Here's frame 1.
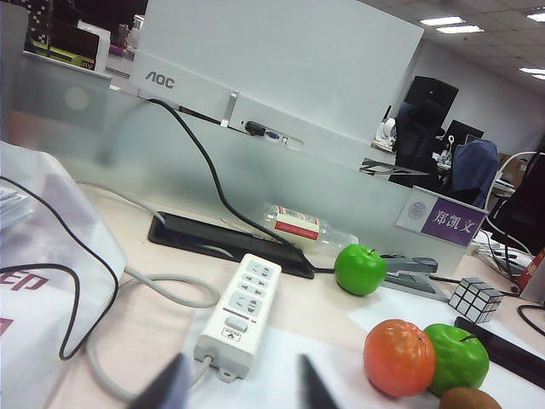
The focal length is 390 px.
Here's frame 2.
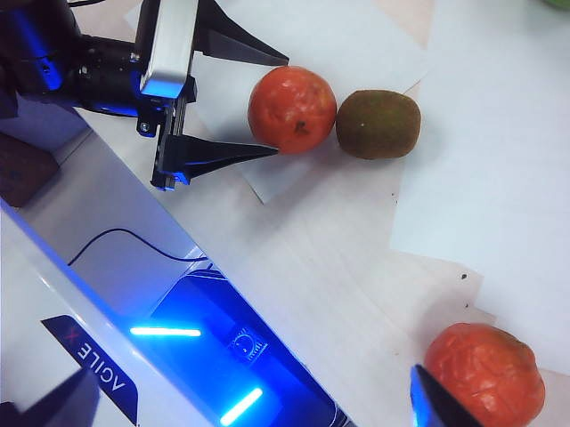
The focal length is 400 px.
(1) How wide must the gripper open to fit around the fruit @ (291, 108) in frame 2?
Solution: 7.5 centimetres.
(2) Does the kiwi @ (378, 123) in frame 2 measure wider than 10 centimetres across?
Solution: No.
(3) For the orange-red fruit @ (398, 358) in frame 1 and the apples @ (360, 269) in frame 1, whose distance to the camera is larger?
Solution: The apples.
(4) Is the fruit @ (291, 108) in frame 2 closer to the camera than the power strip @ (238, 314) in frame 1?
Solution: Yes.
